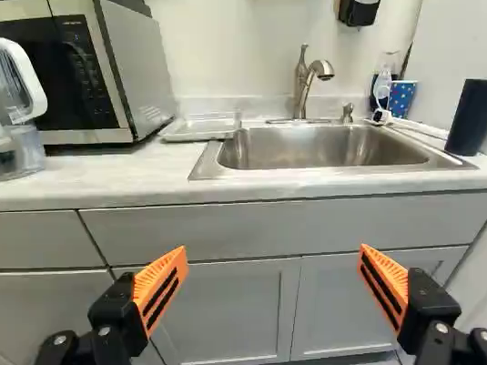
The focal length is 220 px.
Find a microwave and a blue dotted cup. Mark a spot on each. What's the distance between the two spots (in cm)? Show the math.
Microwave: at (95, 51), depth ≈ 44.1 cm
Blue dotted cup: at (402, 93), depth ≈ 76.7 cm
Offset across the image ≈ 83.7 cm
Depth offset = 76.7 - 44.1 = 32.6 cm
Total distance = √(offset across the image² + depth offset²) = √(83.7² + 32.6²) = 89.8 cm
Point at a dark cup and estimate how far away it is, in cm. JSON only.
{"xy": [483, 95], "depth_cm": 46.4}
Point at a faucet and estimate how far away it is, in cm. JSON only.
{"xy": [321, 69], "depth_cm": 60.6}
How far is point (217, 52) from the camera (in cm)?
80.5
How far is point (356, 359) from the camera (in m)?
0.889
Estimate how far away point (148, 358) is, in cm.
72.7
